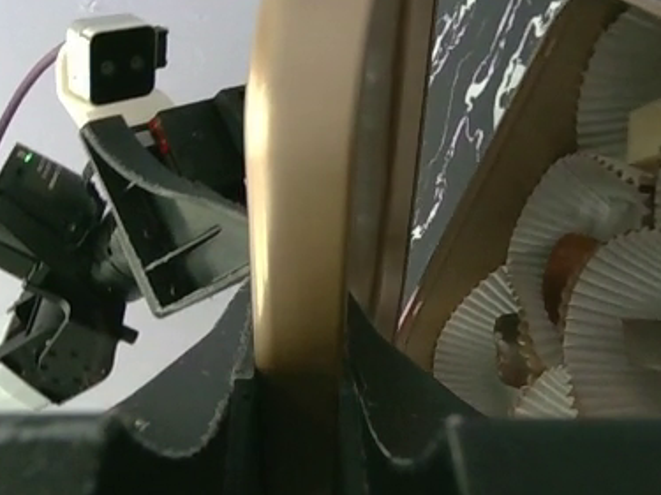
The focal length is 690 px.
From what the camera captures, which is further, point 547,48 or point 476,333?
point 476,333

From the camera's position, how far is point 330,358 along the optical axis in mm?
91

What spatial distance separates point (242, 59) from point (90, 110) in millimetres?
450

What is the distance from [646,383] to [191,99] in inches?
26.06

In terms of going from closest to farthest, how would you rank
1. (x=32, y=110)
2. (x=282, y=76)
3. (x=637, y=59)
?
1. (x=282, y=76)
2. (x=637, y=59)
3. (x=32, y=110)

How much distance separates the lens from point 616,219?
0.251 meters

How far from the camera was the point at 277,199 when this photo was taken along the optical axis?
82 mm

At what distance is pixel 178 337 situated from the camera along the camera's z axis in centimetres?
93.8

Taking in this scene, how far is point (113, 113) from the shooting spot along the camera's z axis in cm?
36.1

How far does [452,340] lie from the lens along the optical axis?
0.321 meters

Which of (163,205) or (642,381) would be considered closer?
(642,381)

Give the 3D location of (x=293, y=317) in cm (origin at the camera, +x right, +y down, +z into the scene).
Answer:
(-0.5, 0.9, 8.9)

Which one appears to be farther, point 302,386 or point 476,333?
point 476,333

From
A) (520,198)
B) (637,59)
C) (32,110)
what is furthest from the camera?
(32,110)

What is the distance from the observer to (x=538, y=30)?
14.62 inches

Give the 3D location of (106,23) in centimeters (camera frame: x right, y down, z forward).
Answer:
(-11.7, -11.7, 34.8)

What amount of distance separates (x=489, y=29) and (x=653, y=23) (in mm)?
197

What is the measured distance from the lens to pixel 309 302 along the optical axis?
3.44 inches

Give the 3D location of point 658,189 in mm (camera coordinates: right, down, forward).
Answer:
(107, -19, 227)

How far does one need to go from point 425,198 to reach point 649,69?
0.222m

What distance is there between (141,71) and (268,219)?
1.038 ft

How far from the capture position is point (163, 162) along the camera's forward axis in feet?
1.173

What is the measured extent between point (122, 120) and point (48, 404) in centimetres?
22.1
